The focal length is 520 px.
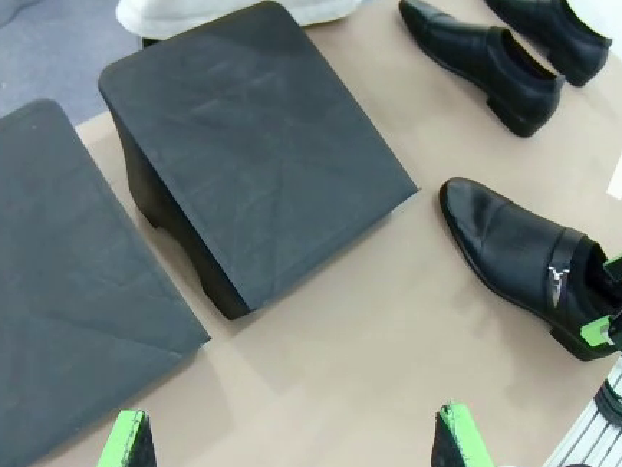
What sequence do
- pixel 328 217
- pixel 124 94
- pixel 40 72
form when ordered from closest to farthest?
pixel 124 94 < pixel 328 217 < pixel 40 72

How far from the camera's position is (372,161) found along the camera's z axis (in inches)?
19.72

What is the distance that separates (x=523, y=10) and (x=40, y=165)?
2.466ft

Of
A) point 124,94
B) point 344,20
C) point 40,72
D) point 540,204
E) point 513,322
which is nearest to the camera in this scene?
point 124,94

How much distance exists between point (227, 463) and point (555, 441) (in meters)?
0.345

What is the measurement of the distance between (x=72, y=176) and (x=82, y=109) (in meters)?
1.406

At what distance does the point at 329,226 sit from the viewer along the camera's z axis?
18.35 inches

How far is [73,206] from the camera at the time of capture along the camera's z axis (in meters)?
0.381

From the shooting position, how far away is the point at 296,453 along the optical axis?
16.81 inches

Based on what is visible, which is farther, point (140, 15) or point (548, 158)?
point (548, 158)

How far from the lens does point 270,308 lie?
0.483 metres

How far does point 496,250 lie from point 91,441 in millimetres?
440

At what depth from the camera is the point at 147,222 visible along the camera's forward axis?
49.1 centimetres

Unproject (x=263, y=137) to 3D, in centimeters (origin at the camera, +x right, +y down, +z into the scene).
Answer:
(-4.2, -8.7, 46.3)

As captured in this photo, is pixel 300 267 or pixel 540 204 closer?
pixel 300 267

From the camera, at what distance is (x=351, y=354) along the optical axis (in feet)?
1.579

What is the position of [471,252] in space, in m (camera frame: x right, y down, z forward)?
(0.175, 0.018, 0.546)

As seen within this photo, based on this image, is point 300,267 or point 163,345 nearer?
point 163,345

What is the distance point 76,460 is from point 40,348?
111mm

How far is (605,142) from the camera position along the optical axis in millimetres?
727

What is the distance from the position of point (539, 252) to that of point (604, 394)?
34.7cm

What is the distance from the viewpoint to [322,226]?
463 millimetres

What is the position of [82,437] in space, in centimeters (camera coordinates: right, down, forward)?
(-19.3, 17.1, 38.7)
